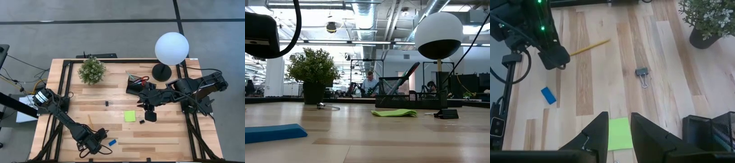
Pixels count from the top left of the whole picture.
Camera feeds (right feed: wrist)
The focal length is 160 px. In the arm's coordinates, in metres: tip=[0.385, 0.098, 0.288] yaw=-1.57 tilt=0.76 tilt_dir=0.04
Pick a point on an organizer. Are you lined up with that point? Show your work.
Organizer: at (723, 131)
Going straight down, the gripper lands at: (613, 146)
Gap right in the image ≈ 0.229 m
Gap up in the image ≈ 0.024 m
Image right, in the arm's axes = (cos(yaw), sin(yaw)) = (cos(-1.57), sin(-1.57)) = (0.001, -1.000)
Image up, in the arm's axes = (-sin(yaw), cos(yaw)) = (1.000, 0.001)
Move = gap right × image right + gap up × image up = 0.229 × (0.001, -1.000) + 0.024 × (1.000, 0.001) = (0.024, -0.229) m
Target = tip + move = (0.385, 0.098) + (0.024, -0.229) = (0.409, -0.131) m
Length of the move = √(0.024² + (-0.229)²) = 0.230 m
Lined up (within 0.02 m)? 0.230 ≥ 0.02, so no
